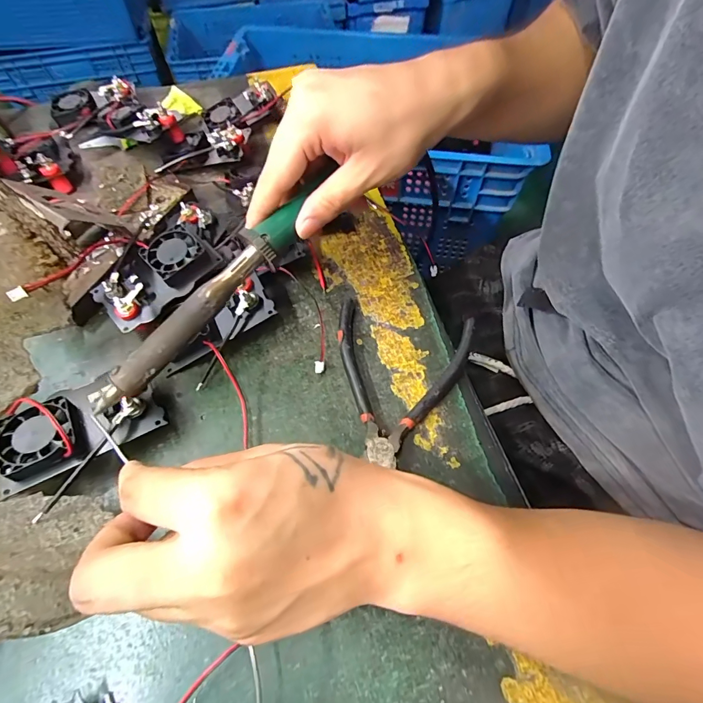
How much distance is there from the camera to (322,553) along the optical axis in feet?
0.518

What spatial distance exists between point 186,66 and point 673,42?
1.540 m

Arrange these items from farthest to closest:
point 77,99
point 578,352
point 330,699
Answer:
point 77,99
point 578,352
point 330,699

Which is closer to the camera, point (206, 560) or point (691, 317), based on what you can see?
point (206, 560)

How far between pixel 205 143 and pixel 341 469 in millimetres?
368

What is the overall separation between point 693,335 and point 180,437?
0.310m

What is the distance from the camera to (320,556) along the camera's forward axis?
0.516 feet

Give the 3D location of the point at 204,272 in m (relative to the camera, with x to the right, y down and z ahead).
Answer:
(-0.115, -0.062, 0.314)

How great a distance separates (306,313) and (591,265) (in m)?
0.224

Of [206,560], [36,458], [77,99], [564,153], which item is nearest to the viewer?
[206,560]

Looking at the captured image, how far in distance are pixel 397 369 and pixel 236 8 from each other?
1.828 meters

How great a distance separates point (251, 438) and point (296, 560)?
0.134 meters

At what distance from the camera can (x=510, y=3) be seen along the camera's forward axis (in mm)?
1778

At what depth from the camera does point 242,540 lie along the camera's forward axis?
0.144 m

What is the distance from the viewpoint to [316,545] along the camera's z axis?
0.157 m

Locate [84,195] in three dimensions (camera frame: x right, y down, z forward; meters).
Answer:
(-0.267, -0.156, 0.400)

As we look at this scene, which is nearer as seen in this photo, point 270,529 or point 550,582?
point 270,529

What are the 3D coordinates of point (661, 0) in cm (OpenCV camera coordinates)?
(15.6, -17.7, 20.2)

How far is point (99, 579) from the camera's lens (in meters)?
0.146

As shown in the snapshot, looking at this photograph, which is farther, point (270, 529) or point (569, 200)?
point (569, 200)

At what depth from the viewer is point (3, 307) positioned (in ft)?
0.804

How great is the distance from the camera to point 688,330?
210 millimetres

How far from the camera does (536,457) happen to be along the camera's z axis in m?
0.348
